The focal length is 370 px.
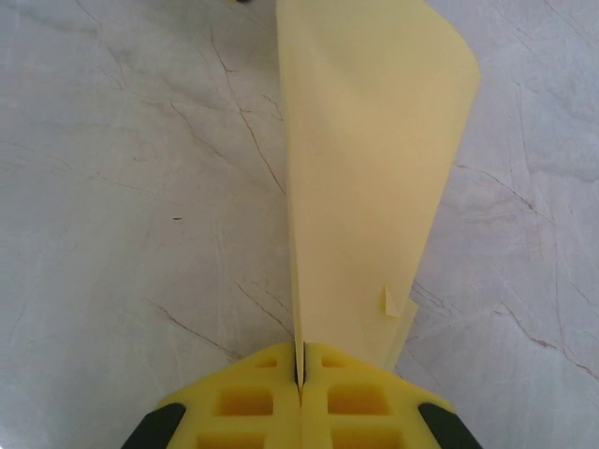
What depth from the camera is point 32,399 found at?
0.278ft

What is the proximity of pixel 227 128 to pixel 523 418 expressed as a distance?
14.1 centimetres

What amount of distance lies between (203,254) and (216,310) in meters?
0.016

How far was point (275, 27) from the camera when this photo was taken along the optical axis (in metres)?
0.130

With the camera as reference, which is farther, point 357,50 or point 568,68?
point 568,68

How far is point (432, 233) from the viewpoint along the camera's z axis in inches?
5.19

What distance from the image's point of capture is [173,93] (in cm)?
11.2

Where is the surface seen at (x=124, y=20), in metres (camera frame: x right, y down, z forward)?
(-0.053, -0.064, 0.112)

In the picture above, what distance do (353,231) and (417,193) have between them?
3.2 cm

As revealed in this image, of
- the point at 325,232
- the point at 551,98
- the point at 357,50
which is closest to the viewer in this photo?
the point at 325,232

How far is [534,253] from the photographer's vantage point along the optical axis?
146mm

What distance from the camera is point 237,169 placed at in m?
0.113

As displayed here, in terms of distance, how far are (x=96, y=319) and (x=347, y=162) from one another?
0.086 meters

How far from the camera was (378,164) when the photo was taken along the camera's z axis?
12.6 centimetres

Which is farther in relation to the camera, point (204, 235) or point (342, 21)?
point (342, 21)

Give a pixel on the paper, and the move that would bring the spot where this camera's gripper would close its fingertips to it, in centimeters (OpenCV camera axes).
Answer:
(366, 140), offset (2.3, -6.4, 3.3)

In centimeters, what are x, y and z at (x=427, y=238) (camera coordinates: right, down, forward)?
(4.7, 0.5, 13.0)

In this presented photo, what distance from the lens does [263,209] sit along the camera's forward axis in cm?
11.3
